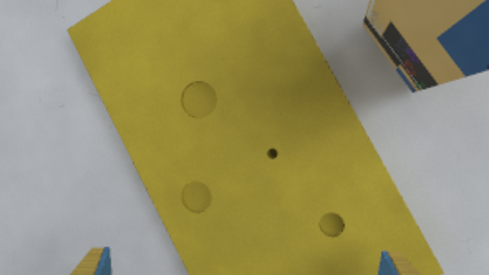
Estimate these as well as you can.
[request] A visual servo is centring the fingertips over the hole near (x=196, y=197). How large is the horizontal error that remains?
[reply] 1.3 inches
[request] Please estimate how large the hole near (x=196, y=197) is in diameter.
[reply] 0.5 inches
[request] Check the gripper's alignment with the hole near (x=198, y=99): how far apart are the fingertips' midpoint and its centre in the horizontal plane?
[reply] 2.5 inches
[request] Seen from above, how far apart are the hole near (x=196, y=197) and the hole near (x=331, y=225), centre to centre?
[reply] 2.3 inches
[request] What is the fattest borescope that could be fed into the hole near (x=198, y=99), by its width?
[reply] 0.6 inches
